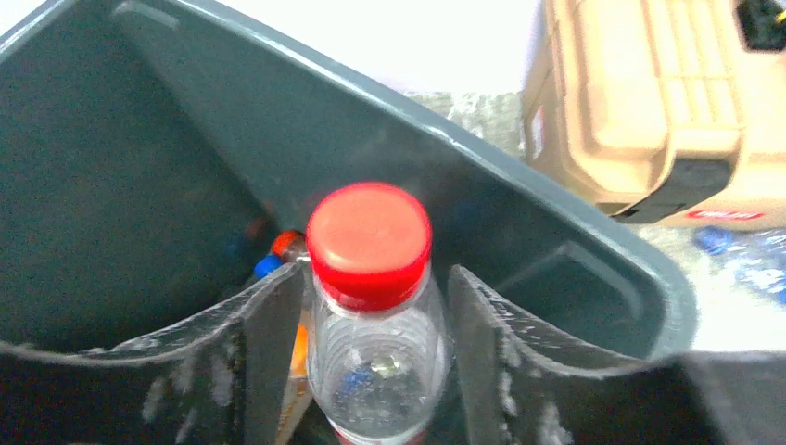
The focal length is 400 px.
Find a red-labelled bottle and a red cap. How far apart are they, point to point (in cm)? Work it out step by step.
Red-labelled bottle: at (377, 347), depth ≈ 13.9 cm
Red cap: at (369, 224), depth ≈ 11.9 cm
Gap in the image plane ≈ 4.2 cm
Depth gap = 13.9 - 11.9 = 2.0 cm
Straight-line distance = √(gap in the image plane² + depth gap²) = √(4.2² + 2.0²) = 4.7 cm
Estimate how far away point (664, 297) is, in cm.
14.3
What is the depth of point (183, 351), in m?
0.07
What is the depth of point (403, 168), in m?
0.20
